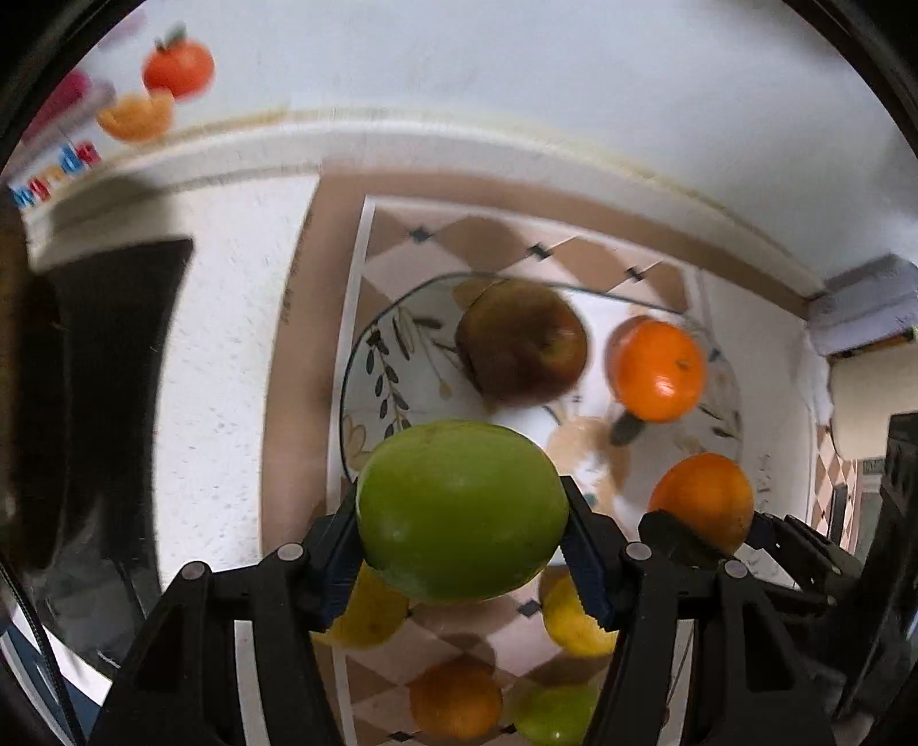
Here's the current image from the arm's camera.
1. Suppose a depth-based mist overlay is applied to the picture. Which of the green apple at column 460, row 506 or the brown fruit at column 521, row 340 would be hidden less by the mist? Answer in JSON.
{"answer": "the green apple"}
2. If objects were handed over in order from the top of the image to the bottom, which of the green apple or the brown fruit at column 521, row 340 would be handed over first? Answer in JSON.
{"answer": "the brown fruit"}
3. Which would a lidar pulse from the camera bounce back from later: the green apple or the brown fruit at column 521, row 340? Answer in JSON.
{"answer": "the brown fruit"}
